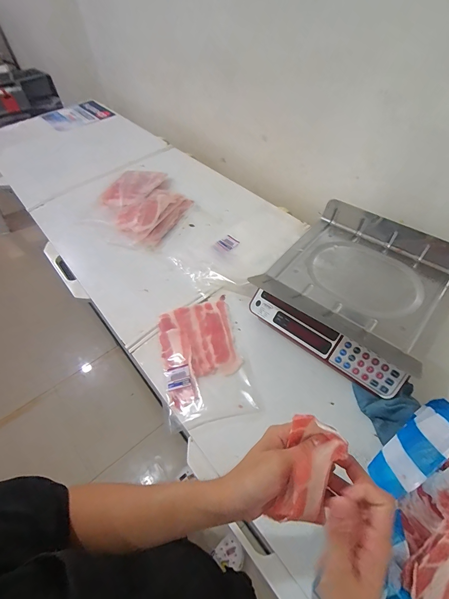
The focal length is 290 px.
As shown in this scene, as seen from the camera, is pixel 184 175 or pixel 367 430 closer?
pixel 367 430

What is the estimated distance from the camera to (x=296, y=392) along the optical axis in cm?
61.3

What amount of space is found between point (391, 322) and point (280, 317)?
0.22 metres

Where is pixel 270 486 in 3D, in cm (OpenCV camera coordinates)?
(5.0, 20.2, 31.6)

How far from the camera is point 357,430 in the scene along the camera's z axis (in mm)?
556

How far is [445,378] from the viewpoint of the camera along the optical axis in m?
0.62

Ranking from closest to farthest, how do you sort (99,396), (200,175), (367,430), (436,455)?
(436,455), (367,430), (200,175), (99,396)

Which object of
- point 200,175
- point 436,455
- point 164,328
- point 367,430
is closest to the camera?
point 436,455

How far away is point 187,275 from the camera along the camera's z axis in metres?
0.81

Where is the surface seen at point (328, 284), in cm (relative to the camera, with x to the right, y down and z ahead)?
(22.7, -3.2, 64.1)

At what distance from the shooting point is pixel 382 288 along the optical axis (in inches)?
24.63

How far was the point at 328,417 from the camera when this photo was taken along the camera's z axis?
1.883 ft

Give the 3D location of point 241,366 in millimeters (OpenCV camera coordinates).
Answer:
(37, 148, 651)

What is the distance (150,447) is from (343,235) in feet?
4.57

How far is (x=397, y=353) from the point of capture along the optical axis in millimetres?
531

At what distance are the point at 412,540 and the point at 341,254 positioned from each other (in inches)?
20.67

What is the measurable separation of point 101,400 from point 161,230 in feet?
3.96

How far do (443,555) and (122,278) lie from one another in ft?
2.78

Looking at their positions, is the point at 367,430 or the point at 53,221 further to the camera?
the point at 53,221

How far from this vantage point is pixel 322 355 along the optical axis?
62.2 centimetres

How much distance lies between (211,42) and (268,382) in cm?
110.9

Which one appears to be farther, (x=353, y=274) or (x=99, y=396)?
(x=99, y=396)

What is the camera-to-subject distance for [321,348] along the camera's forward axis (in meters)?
0.62
